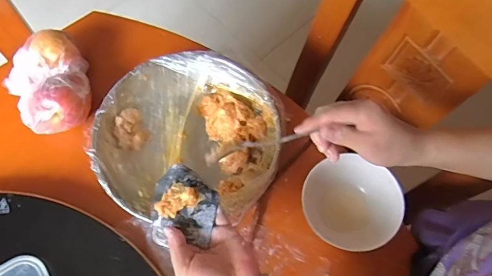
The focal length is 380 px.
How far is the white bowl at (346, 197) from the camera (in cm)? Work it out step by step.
Opposite edges: (301, 203), (405, 203)
Physical span ≈ 14.7 cm
Apparent span = 405 − 301 = 104 px
Distance from the camera = focal length × physical span / apparent span = 380 × 14.7 / 104 = 53.7 cm
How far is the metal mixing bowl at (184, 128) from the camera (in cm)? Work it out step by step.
Opposite edges: (89, 133), (283, 133)
Physical span ≈ 29.3 cm
Apparent span = 283 − 89 = 194 px
Distance from the camera = focal length × physical span / apparent span = 380 × 29.3 / 194 = 57.4 cm
